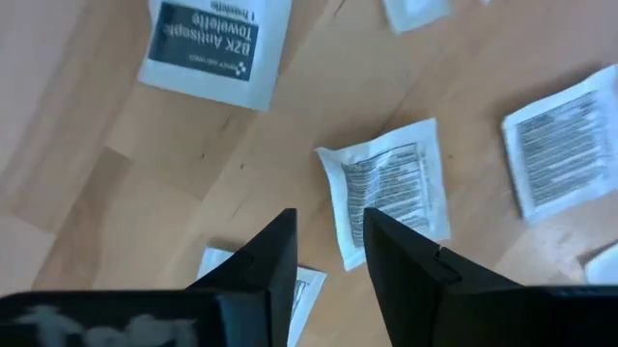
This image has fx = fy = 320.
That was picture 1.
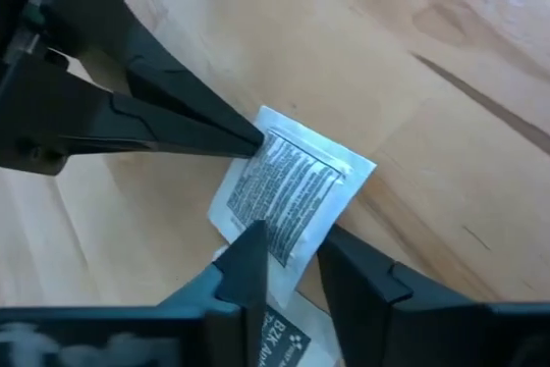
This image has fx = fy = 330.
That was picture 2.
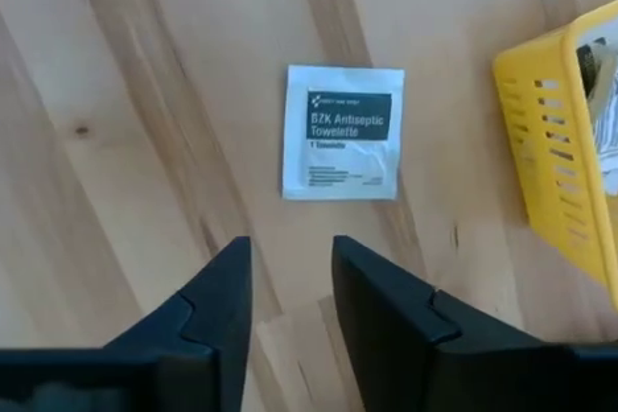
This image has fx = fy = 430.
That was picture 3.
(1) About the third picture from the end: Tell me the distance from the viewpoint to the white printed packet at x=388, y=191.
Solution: 5.3 inches
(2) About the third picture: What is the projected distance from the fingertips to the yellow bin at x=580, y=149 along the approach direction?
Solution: 1.9 inches
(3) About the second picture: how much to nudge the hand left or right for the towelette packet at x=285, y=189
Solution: 0.2 inches to the left
